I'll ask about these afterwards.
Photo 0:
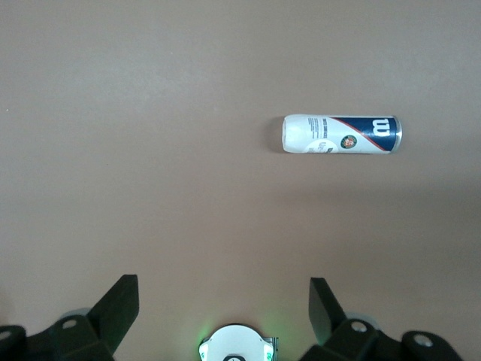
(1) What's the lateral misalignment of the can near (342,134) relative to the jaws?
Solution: Best guess: 194 millimetres right.
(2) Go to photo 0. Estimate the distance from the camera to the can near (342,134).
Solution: Close to 540 millimetres.
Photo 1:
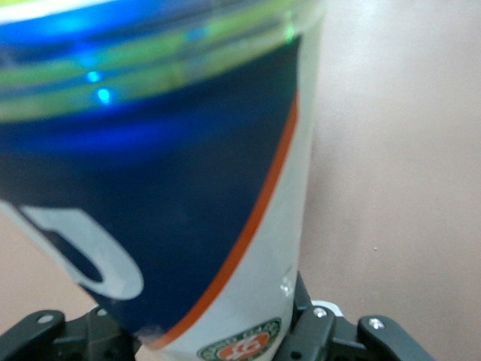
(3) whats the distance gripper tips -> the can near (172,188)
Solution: Something like 127 millimetres.
